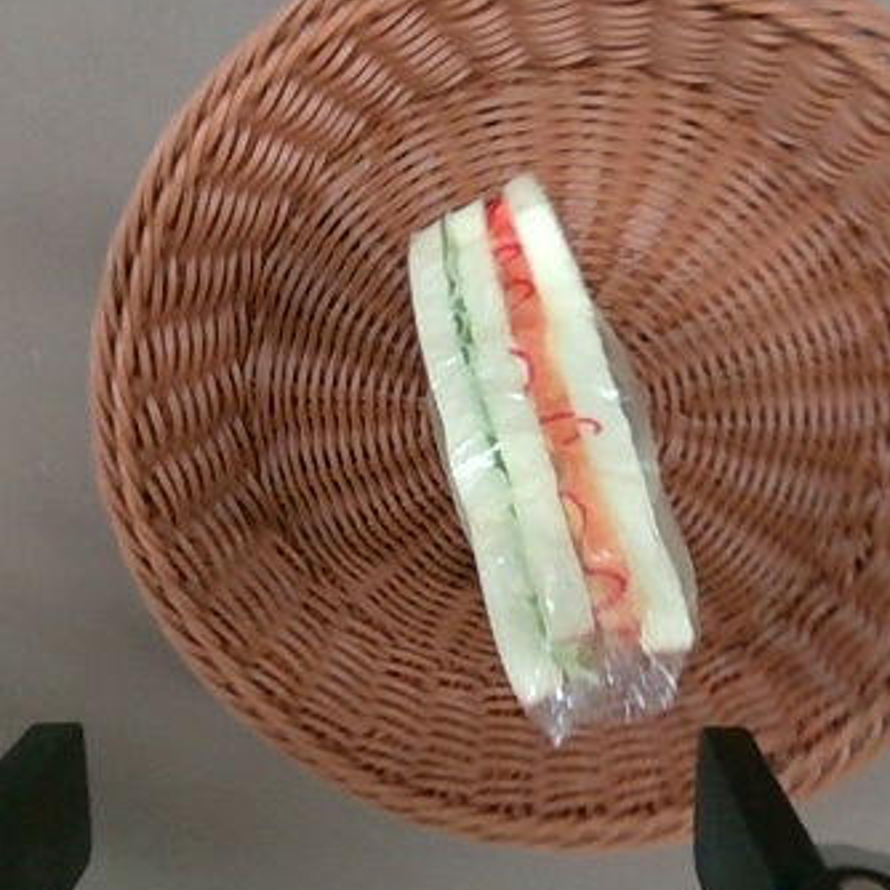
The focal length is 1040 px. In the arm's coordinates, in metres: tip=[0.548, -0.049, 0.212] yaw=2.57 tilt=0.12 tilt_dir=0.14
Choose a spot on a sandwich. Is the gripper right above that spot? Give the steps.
Sandwich: pixel (547, 454)
Going straight down, the gripper lands at: (464, 511)
Error right in the picture ≈ 0.022 m
Error up in the picture ≈ 0.014 m
Picture right, in the arm's axes = (cos(yaw), sin(yaw)) = (cos(2.57), sin(2.57)) = (-0.841, 0.541)
Picture up, in the arm's axes = (-sin(yaw), cos(yaw)) = (-0.541, -0.841)
Move = error right × picture right + error up × picture up = 0.022 × (-0.841, 0.541) + 0.014 × (-0.541, -0.841) = (-0.026, 0.000) m
Goal = tip + move = (0.548, -0.049) + (-0.026, 0.000) = (0.522, -0.049) m
Length of the move = √((-0.026)² + 0.000²) = 0.026 m
Lined up (within 0.02 m)? 0.026 ≥ 0.02, so no
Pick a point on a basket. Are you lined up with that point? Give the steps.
Basket: pixel (830, 278)
Going straight down, the gripper lands at: (464, 511)
Error right in the picture ≈ 0.110 m
Error up in the picture ≈ 0.051 m
Picture right, in the arm's axes = (cos(yaw), sin(yaw)) = (cos(2.57), sin(2.57)) = (-0.841, 0.541)
Picture up, in the arm's axes = (-sin(yaw), cos(yaw)) = (-0.541, -0.841)
Move = error right × picture right + error up × picture up = 0.110 × (-0.841, 0.541) + 0.051 × (-0.541, -0.841) = (-0.120, 0.017) m
Goal = tip + move = (0.548, -0.049) + (-0.120, 0.017) = (0.428, -0.032) m
Length of the move = √((-0.120)² + 0.017²) = 0.121 m
Lined up (within 0.02 m)? 0.121 ≥ 0.02, so no
